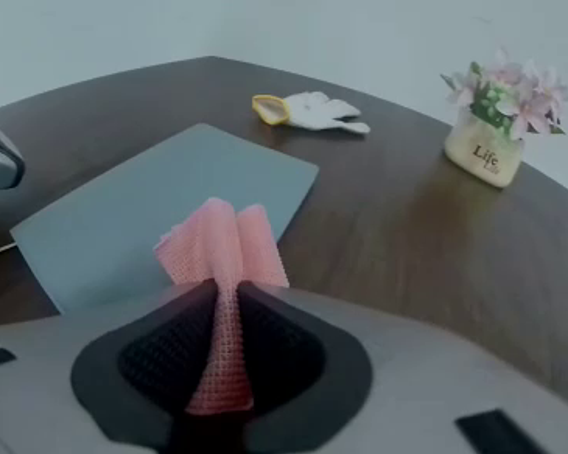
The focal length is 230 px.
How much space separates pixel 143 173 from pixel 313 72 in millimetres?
574

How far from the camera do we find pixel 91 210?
0.466 ft

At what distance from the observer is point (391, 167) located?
0.30m

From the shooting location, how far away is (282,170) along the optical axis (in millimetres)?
224

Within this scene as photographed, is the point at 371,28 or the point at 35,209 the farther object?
the point at 371,28

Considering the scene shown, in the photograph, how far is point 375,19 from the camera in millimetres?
427

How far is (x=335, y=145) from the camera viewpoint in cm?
30.4

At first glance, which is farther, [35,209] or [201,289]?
[35,209]

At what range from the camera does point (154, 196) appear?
169 mm

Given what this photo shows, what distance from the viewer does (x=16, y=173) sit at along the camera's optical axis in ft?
0.32

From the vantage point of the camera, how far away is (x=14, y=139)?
0.17 metres

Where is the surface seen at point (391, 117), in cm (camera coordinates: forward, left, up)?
(44.8, -22.9, 20.9)

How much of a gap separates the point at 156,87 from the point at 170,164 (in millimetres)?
299

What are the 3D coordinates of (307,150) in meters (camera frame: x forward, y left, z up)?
(0.281, -0.031, 0.091)

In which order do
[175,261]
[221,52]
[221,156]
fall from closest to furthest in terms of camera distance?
[175,261]
[221,156]
[221,52]

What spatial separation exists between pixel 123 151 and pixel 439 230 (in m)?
0.34

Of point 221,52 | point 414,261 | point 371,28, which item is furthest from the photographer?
point 221,52

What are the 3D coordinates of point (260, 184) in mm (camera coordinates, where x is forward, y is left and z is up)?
(206, 20, 37)

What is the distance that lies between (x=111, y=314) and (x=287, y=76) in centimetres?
63.9

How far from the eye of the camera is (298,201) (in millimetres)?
203

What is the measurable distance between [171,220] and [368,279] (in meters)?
0.15

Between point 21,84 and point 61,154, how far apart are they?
1.254ft

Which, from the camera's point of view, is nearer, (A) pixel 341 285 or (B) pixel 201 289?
(B) pixel 201 289
